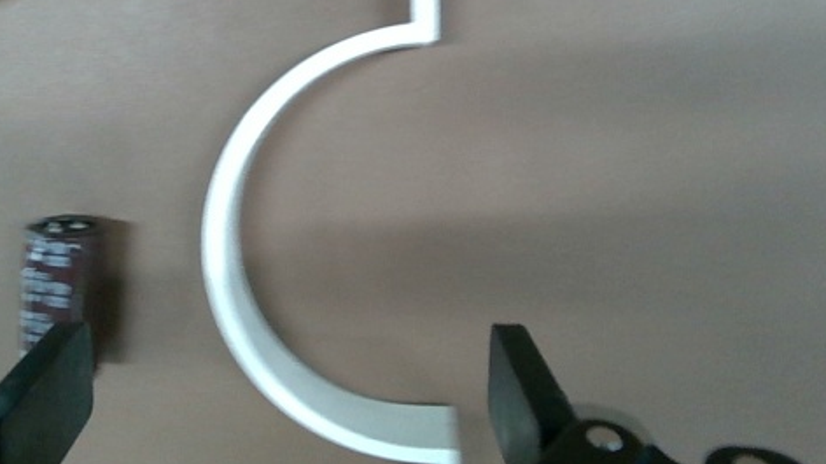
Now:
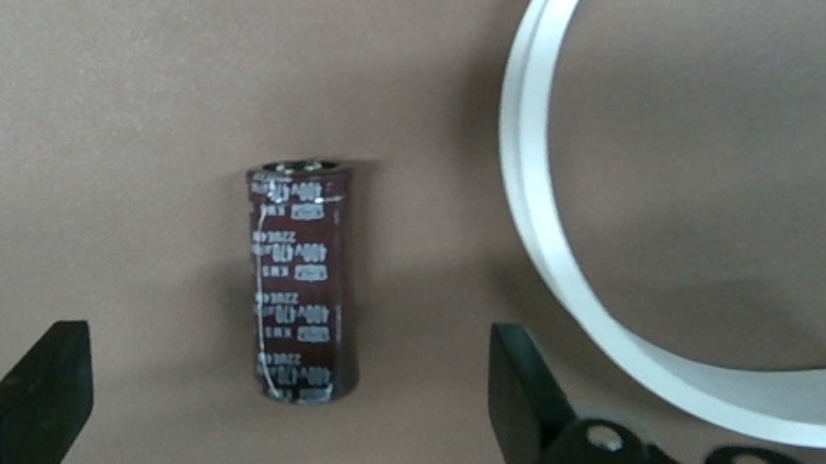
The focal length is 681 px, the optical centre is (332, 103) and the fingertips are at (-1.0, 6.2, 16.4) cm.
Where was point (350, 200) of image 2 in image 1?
[102, 252]
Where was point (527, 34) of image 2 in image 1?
[224, 155]
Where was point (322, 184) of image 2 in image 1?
[72, 245]
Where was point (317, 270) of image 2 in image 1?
[63, 301]
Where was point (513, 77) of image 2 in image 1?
[212, 184]
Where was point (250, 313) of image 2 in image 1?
[18, 323]
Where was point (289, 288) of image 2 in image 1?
[42, 310]
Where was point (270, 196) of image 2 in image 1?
[33, 247]
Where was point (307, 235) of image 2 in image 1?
[58, 276]
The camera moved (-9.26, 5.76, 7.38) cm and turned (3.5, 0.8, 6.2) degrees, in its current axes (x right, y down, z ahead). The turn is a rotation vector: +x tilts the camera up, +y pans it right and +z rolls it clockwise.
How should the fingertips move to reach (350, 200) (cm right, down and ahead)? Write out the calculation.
Match in image 1: (102, 252)
Lens distortion: small
Corrected for the turn = (102, 252) rotated by (-3.5, -0.8, -6.2) degrees = (108, 322)
Disparity in x = 108 - 350 = -242 px
Pixels from centre = 108 - 332 = -224 px
Depth = (focal length × move right - pixels from centre × move ahead) / disparity = (681 × (-9.26) - (-224) × 7.38) / (-242) = (-6306.06 - (-1653.12)) / (-242) = -4652.94 / (-242) = 19.2 cm
Right of the camera = (x - centre x) × depth / focal length = (350 - 332) × 19.2 / 681 = 0.5 cm
Down from the camera = (y - centre y) × depth / focal length = (200 - 103) × 19.2 / 681 = 2.7 cm
Offset = (right, down, depth) - fingertips = (0.5, 2.7, 19.2) - (-1.0, 6.2, 16.4) = (1.5, -3.5, 2.8) cm
Between the fingers? no
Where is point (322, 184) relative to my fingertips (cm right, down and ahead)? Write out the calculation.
Match in image 1: (72, 245)
Lens distortion: small
Corrected for the turn = (72, 245) rotated by (-3.5, -0.8, -6.2) degrees = (76, 318)
Disparity in x = 76 - 322 = -246 px
Pixels from centre = 76 - 332 = -256 px
Depth = (focal length × move right - pixels from centre × move ahead) / disparity = (681 × (-9.26) - (-256) × 7.38) / (-246) = (-6306.06 - (-1889.28)) / (-246) = -4416.78 / (-246) = 18.0 cm
Right of the camera = (x - centre x) × depth / focal length = (322 - 332) × 18.0 / 681 = -0.3 cm
Down from the camera = (y - centre y) × depth / focal length = (184 - 103) × 18.0 / 681 = 2.1 cm
Offset = (right, down, depth) - fingertips = (-0.3, 2.1, 18.0) - (-1.0, 6.2, 16.4) = (0.7, -4.1, 1.6) cm
Between the fingers? no
